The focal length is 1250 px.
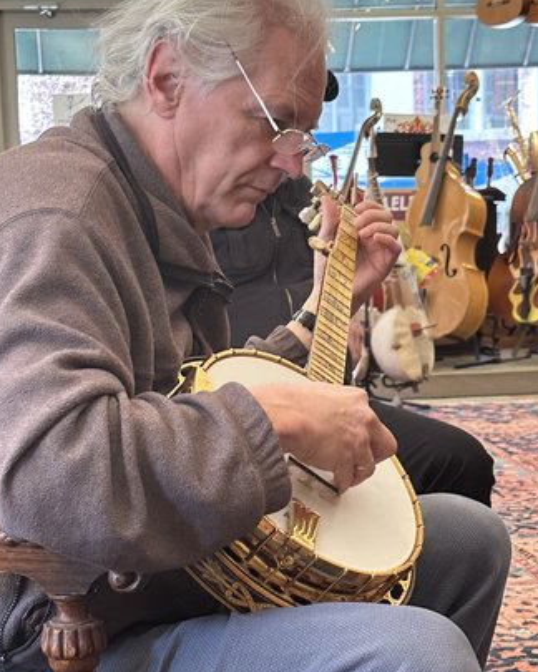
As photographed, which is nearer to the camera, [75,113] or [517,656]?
[75,113]

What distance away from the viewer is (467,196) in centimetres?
662

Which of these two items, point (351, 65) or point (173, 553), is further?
point (351, 65)

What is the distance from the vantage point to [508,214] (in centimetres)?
768

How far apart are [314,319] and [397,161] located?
4974 mm

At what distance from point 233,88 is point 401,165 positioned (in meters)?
5.38

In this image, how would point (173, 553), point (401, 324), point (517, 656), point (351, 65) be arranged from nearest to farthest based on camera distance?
point (173, 553) < point (517, 656) < point (401, 324) < point (351, 65)

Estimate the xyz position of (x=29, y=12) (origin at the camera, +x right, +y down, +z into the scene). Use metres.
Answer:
(-1.65, -2.22, 8.69)

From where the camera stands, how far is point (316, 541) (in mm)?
1203

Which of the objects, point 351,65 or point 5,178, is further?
point 351,65

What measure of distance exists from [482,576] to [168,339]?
21.1 inches

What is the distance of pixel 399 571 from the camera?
126cm

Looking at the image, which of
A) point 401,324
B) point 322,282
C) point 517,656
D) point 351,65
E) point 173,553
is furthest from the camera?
point 351,65

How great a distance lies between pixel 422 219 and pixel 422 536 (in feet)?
17.9

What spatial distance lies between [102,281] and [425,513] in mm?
626

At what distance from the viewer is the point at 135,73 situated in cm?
133

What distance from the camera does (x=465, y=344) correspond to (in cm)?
782

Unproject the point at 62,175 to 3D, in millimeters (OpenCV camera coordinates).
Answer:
(-193, -150, 1171)

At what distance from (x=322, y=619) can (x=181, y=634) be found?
135mm

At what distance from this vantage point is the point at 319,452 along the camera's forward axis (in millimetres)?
1166

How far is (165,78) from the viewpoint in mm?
1317

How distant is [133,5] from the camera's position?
4.47ft

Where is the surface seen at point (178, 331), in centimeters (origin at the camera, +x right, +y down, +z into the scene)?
(-10, -1, 139)
